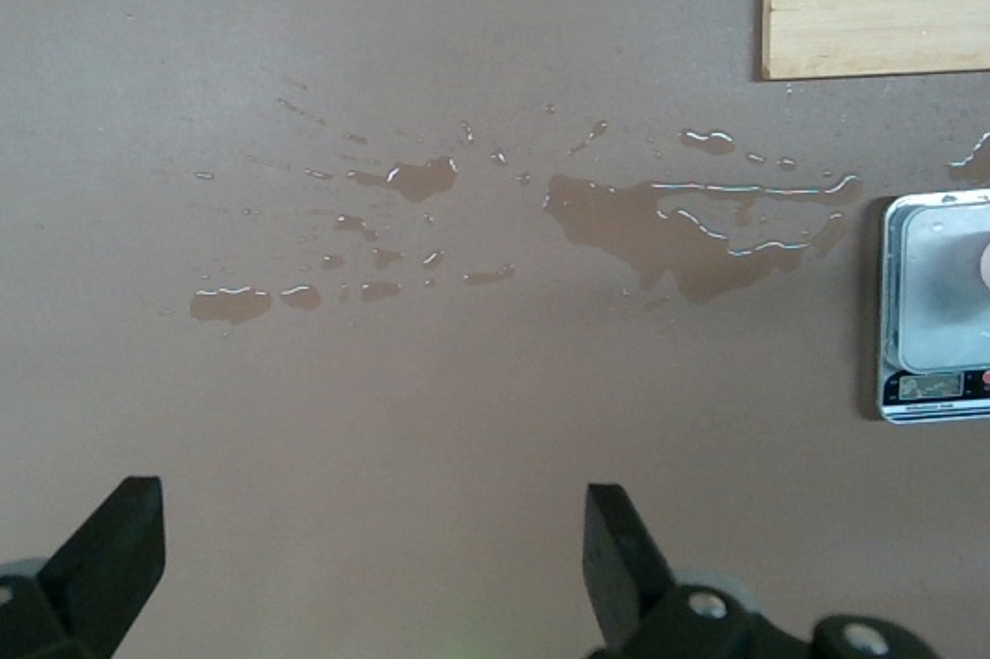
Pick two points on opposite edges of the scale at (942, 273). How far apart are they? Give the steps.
Physical size ≈ 20.2 cm
Edge pixels: (941, 193), (941, 419)
Size in pixels = 419 - 193 = 226 px
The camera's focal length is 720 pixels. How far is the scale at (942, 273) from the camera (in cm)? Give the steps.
Depth = focal length * physical size / size in pixels = 720 * 20.2 / 226 = 64.4 cm
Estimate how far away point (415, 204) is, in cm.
62.2
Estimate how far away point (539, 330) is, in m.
0.64
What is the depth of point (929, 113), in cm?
60.0
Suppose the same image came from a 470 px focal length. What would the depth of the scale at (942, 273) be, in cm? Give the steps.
Depth = focal length * physical size / size in pixels = 470 * 20.2 / 226 = 42.0 cm
